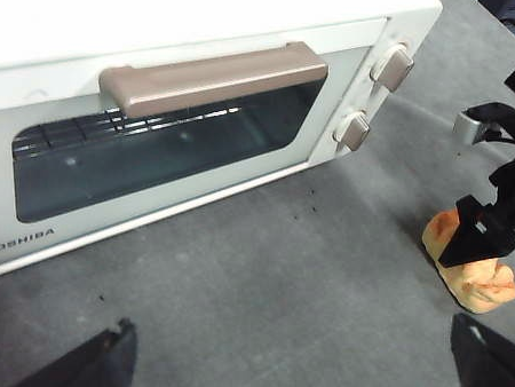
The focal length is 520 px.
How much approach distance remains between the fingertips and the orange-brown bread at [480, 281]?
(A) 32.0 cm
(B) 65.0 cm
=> A
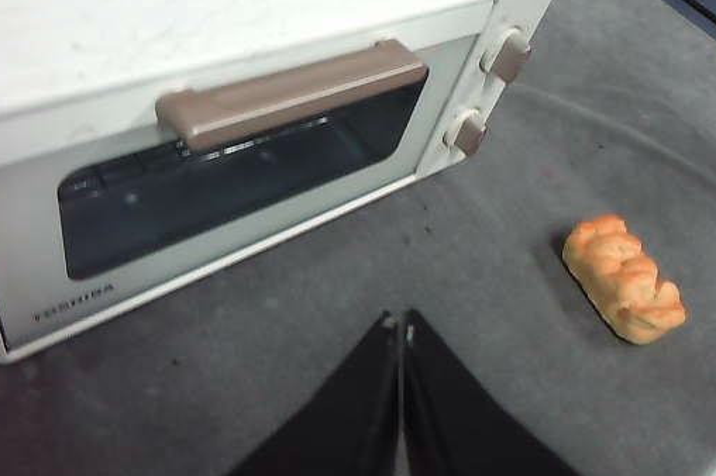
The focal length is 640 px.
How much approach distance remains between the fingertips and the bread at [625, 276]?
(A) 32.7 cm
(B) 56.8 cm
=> A
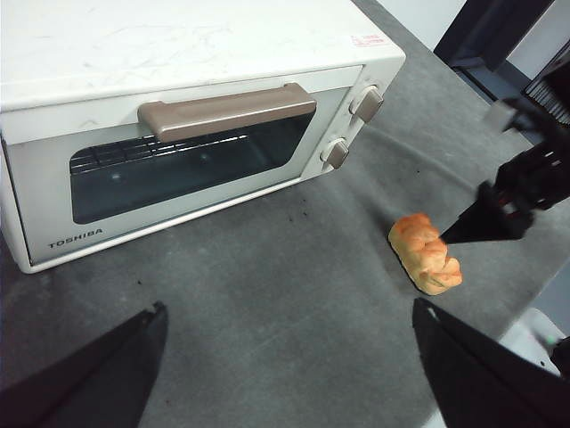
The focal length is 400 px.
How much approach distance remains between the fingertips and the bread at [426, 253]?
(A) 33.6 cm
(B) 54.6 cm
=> A
